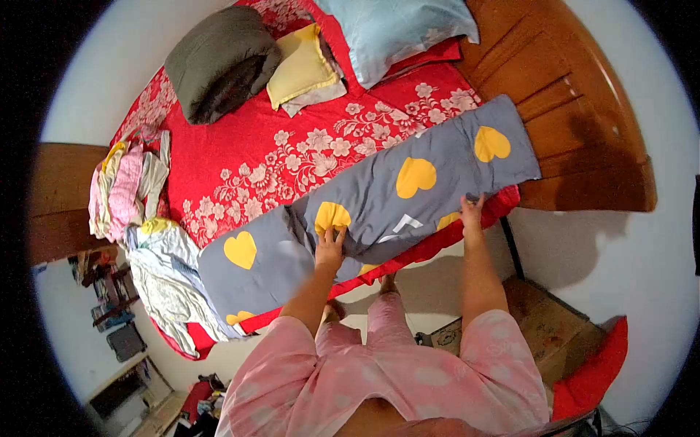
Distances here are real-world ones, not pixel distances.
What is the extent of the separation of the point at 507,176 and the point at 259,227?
823 mm

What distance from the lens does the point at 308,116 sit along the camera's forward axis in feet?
2.42

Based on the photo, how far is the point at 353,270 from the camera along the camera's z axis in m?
0.73

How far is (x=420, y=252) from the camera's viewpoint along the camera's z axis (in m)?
0.76

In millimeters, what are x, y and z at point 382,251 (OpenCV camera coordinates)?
(40, 82, 720)

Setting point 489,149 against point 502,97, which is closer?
point 502,97

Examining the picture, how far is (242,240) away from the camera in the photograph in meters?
0.64

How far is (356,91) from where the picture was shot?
2.289 feet

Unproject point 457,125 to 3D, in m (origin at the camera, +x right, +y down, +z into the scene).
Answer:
(0.282, -0.325, 0.631)

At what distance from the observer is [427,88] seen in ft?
2.27

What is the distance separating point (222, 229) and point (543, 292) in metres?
1.61

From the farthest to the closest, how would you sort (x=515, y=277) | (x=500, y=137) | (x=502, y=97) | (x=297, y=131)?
1. (x=515, y=277)
2. (x=297, y=131)
3. (x=500, y=137)
4. (x=502, y=97)

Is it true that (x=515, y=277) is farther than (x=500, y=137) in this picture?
Yes

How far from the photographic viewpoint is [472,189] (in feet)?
2.15

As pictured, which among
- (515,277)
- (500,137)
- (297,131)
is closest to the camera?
(500,137)

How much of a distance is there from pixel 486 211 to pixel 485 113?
0.33 metres

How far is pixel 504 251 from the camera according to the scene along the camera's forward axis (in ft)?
4.43

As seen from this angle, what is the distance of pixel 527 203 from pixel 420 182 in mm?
482

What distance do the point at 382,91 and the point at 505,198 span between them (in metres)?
0.59

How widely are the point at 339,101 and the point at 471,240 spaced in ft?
2.09

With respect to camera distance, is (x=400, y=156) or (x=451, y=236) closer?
(x=400, y=156)

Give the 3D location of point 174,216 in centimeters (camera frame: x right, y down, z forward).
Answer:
(-102.0, -4.8, 82.8)

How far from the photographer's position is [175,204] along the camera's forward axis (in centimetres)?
82.3
